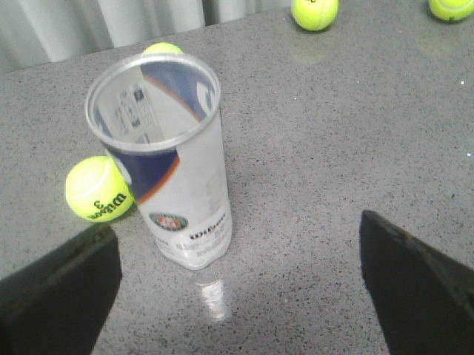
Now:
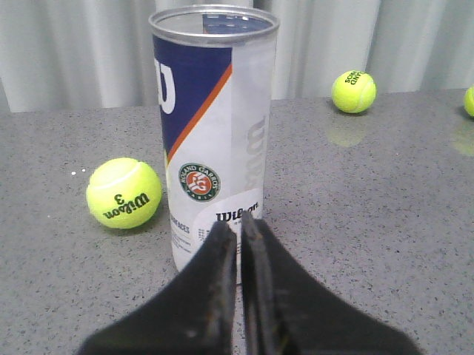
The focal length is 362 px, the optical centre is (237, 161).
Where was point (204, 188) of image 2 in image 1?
[173, 224]
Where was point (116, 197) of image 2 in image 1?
[95, 203]
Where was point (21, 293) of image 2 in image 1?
hidden
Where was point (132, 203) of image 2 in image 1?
[111, 204]
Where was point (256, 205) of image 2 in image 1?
[223, 216]
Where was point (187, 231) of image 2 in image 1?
[166, 244]
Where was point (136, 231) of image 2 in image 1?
[121, 218]
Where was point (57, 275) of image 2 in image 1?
hidden
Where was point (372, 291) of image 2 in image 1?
[330, 244]
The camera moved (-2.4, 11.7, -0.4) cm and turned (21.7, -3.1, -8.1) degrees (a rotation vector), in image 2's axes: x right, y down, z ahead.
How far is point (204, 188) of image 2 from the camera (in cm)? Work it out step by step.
Same point in image 1: (173, 224)
Lens distortion: small
Corrected for the turn = (173, 224) rotated by (-21.7, 3.1, 8.1) degrees = (165, 371)
Shift in y = 371 - 188 = 183 px
Pixels from centre = 371 - 161 = 210 px
Depth = (focal length × move down - pixels from centre × move ahead) / shift = (362 × 11.7 - 210 × (-0.4)) / 183 = (4235.4 - (-84)) / 183 = 4319.4 / 183 = 23.6 cm
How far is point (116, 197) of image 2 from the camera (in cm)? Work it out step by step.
Same point in image 1: (95, 203)
Lens distortion: small
Corrected for the turn = (95, 203) rotated by (-21.7, 3.1, 8.1) degrees = (87, 330)
Shift in y = 330 - 197 = 133 px
Pixels from centre = 330 - 161 = 169 px
Depth = (focal length × move down - pixels from centre × move ahead) / shift = (362 × 11.7 - 169 × (-0.4)) / 133 = (4235.4 - (-67.6)) / 133 = 4303 / 133 = 32.4 cm
